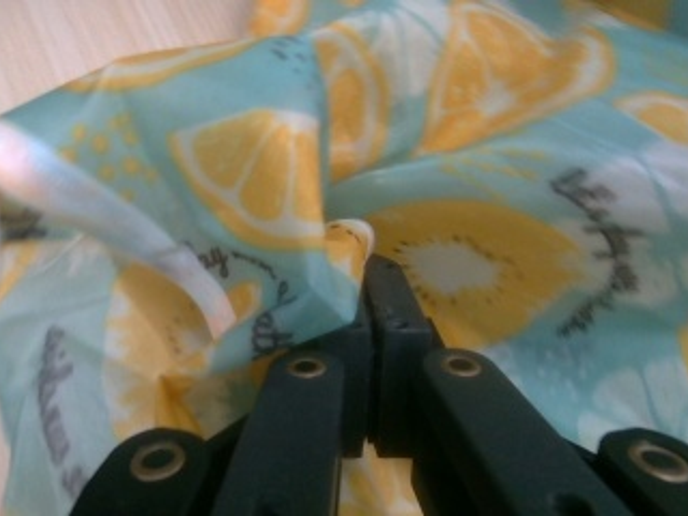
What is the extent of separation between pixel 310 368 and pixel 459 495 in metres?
0.027

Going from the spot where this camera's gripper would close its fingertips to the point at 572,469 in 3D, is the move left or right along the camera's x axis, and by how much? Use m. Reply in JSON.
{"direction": "right", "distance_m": 0.024}

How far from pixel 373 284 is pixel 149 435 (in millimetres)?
50

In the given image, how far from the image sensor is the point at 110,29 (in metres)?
0.127

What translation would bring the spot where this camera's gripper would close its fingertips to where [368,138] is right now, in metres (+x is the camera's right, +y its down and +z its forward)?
(0.005, -0.037, 0.000)

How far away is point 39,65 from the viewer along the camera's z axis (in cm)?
12.0

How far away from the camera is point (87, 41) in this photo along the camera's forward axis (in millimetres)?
124

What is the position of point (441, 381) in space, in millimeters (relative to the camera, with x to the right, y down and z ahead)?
(14, 18, 69)

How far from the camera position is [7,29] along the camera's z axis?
121 mm

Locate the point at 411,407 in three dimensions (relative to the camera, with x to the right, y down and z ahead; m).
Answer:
(0.011, 0.025, 0.078)

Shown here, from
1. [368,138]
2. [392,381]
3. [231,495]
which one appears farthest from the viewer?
[368,138]

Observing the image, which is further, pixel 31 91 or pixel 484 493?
pixel 31 91

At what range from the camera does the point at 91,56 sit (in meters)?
0.123

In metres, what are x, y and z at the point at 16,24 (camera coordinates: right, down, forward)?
(-0.091, -0.065, 0.122)

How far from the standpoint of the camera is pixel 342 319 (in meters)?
0.081

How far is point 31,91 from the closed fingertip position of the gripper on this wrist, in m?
0.099

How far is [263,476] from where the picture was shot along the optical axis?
5.1cm

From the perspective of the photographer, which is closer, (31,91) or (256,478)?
(256,478)

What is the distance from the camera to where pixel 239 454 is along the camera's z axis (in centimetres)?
5.4

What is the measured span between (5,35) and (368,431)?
0.139m

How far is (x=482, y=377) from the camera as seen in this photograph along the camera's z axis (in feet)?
0.230

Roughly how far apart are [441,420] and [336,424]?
1.5 centimetres

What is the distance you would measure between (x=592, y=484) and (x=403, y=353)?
34 millimetres

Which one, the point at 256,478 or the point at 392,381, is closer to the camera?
the point at 256,478

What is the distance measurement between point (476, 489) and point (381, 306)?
0.122ft

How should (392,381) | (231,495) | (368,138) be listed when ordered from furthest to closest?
(368,138)
(392,381)
(231,495)
